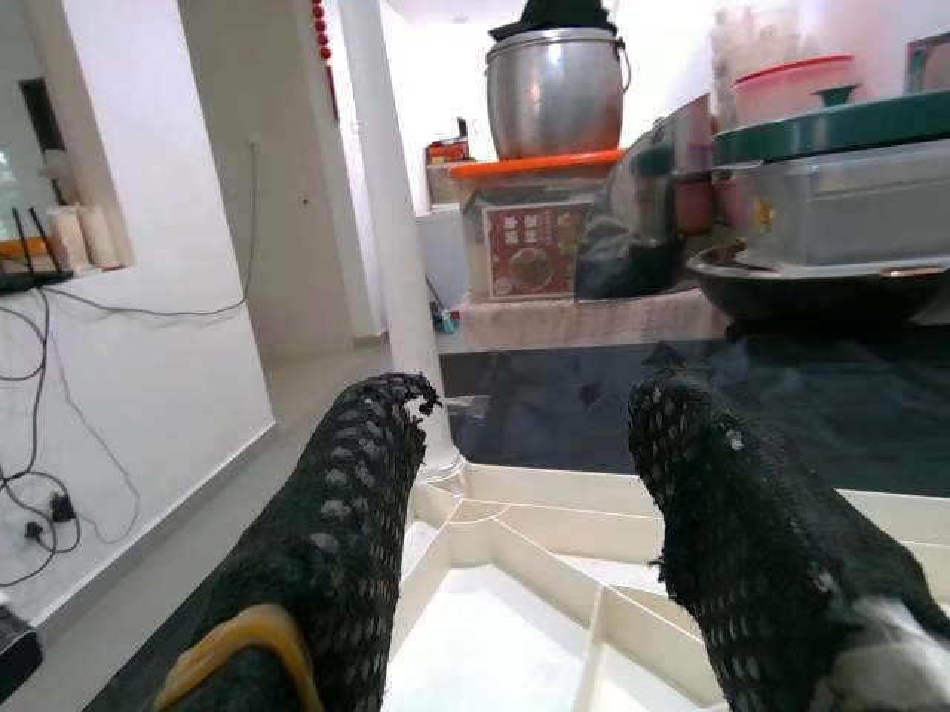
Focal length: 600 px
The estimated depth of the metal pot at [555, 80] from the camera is 106.2 centimeters.
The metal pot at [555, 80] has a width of 24.6 centimeters.
